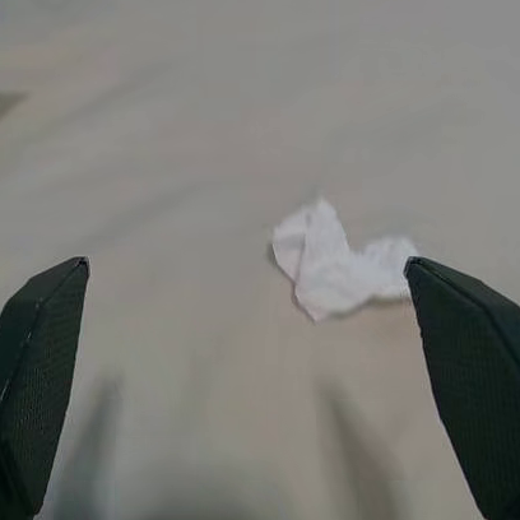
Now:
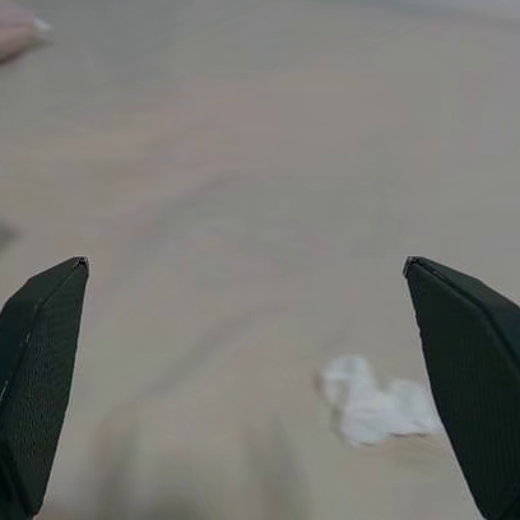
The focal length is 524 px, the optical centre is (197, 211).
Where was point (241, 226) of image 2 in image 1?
[178, 112]
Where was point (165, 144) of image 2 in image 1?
[94, 49]
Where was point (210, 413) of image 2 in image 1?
[120, 296]
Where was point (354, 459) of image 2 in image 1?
[320, 333]
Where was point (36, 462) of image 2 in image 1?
on the gripper
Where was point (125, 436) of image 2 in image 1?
out of view
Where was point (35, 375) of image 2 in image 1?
on the gripper
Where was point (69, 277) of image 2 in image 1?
on the gripper
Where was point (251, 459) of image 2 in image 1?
[173, 344]
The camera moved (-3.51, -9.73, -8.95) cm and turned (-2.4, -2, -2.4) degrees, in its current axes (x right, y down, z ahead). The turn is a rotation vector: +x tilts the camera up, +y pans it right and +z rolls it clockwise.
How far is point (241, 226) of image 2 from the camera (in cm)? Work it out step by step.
Match in image 1: (178, 112)
Lens distortion: small
Without the rotation = (178, 112) rotated by (2.4, 2, 2.4) degrees = (201, 89)
Parallax in y = 89 - 226 = -137 px
Pixels from centre = 89 - 211 = -122 px
Depth = (focal length · move down - pixels from centre · move ahead) / parallax = (524 · (-9.73) - (-122) · (-8.95)) / (-137) = (-5098.52 - 1091.9) / (-137) = -6190.42 / (-137) = 45.2 cm
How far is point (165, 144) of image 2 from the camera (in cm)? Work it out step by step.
Match in image 1: (94, 49)
Lens distortion: small
Without the rotation = (94, 49) rotated by (2.4, 2, 2.4) degrees = (119, 22)
Parallax in y = 22 - 144 = -122 px
Pixels from centre = 22 - 211 = -189 px
Depth = (focal length · move down - pixels from centre · move ahead) / parallax = (524 · (-9.73) - (-189) · (-8.95)) / (-122) = (-5098.52 - 1691.55) / (-122) = -6790.07 / (-122) = 55.7 cm
